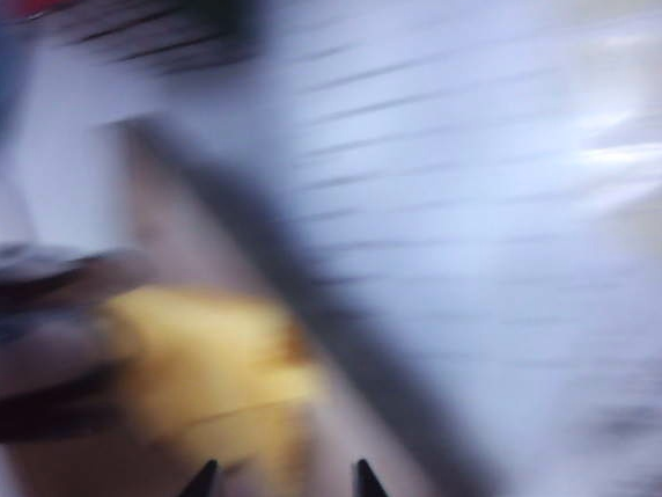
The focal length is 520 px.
Of point column 83, row 247 and point column 424, row 417, the one sitting further away is point column 83, row 247.
The distance between the camera and the yellow cloth at column 214, row 375 comes out to 0.166m.
Measured point to point, the yellow cloth at column 214, row 375 and point column 83, row 247 are 0.127m apart.
The distance between the lens and point column 637, row 138 is 0.122m.
Depth-wise, of point column 5, row 198 and point column 341, row 255, the nearer is point column 341, row 255.
